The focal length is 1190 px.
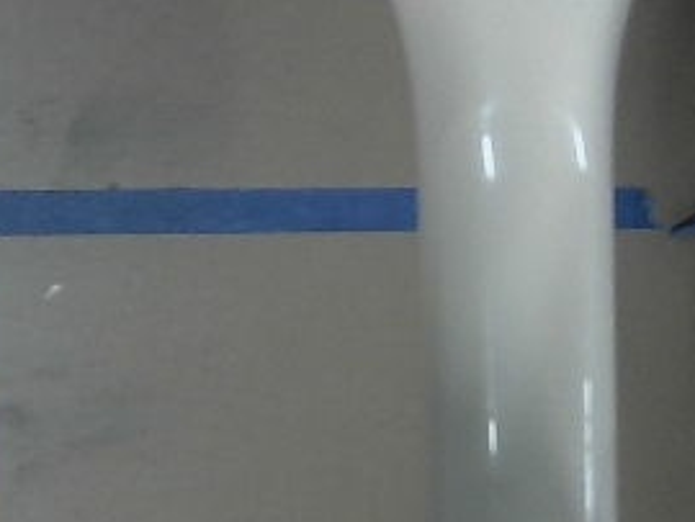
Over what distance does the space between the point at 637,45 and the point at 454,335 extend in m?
0.138

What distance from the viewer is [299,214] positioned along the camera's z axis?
25.6 centimetres

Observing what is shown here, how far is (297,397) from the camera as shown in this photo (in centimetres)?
27.2

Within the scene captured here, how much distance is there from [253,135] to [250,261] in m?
0.028

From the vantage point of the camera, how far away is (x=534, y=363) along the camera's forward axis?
0.127 metres

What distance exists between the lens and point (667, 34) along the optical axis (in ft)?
0.805

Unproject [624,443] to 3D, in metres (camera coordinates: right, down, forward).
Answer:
(0.066, 0.044, 0.282)

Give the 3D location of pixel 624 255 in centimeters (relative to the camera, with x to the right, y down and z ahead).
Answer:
(6.2, -0.1, 26.4)

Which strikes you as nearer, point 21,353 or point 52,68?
point 52,68

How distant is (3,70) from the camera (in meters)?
0.241

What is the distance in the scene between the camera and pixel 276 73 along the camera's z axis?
244 mm

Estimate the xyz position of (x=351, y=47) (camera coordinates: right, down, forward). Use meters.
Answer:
(0.001, -0.044, 0.243)

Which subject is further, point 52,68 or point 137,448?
point 137,448

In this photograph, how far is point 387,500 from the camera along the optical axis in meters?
0.284

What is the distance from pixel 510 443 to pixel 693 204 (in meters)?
0.148

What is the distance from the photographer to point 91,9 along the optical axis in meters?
0.238

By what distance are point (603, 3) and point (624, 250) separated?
0.149 metres

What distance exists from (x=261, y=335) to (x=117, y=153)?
0.167ft

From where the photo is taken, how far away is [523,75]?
0.396 ft
